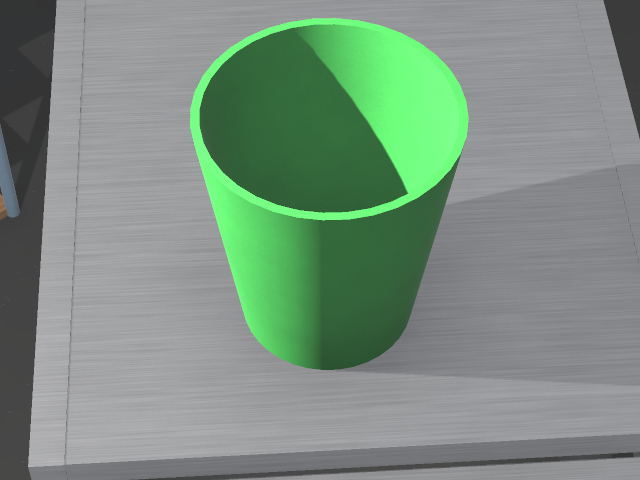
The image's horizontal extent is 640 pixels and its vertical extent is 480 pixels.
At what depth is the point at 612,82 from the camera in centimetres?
65.7

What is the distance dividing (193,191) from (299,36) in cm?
10.6

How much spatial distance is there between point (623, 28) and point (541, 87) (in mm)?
2225

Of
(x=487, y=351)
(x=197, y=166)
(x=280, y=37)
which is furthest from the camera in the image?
(x=197, y=166)

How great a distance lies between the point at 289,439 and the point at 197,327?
0.06 metres

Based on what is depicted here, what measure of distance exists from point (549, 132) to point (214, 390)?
0.18 metres

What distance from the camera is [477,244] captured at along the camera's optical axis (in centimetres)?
60.2

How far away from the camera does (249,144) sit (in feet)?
1.81

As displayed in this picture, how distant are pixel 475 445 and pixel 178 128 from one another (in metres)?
0.19

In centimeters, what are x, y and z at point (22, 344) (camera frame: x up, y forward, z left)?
(-15.8, 237.2, 44.9)

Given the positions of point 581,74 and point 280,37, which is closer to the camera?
point 280,37

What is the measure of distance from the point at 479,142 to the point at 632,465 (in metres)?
0.15

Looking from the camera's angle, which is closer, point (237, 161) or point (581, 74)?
point (237, 161)

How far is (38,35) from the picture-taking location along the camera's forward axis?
9.175ft

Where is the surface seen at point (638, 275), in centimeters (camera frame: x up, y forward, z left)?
(-1.3, 59.3, -12.0)

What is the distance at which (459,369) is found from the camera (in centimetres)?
56.6

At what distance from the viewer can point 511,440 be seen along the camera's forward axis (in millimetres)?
547

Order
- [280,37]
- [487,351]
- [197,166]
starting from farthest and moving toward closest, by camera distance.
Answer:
[197,166] → [487,351] → [280,37]

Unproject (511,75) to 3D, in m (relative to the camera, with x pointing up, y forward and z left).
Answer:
(0.069, 0.660, -0.080)

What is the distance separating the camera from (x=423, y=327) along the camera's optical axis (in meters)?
0.58

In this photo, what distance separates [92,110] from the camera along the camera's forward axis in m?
0.65

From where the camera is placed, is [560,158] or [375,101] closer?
[375,101]

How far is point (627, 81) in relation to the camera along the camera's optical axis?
272.7 centimetres
